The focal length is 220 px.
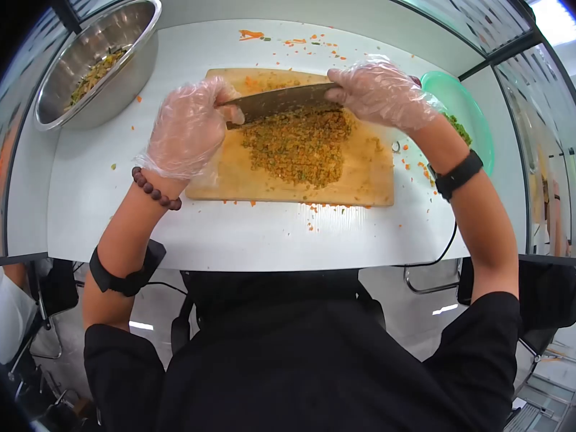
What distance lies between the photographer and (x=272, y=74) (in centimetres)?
30.8

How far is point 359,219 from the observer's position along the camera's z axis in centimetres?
33.3

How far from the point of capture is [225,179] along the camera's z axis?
11.54 inches

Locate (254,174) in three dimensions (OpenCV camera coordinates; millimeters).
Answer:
(-47, -57, 297)

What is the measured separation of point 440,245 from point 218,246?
403 millimetres

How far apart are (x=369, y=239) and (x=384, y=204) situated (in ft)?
0.203

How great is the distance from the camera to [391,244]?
13.39 inches

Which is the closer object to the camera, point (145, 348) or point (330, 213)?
point (145, 348)

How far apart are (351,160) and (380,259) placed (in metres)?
0.167

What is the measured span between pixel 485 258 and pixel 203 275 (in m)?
0.505

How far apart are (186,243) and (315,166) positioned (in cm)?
21.3

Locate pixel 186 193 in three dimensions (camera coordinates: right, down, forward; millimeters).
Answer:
(-143, -33, 288)

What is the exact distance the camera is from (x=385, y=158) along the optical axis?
12.75 inches

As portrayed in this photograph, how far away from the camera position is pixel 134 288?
220 millimetres

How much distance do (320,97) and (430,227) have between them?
0.985 ft

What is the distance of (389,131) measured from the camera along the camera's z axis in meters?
0.330

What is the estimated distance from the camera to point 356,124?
1.050ft

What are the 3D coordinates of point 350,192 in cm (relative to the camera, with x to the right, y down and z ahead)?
(9.1, -3.5, 31.4)

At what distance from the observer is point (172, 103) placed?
0.554 ft
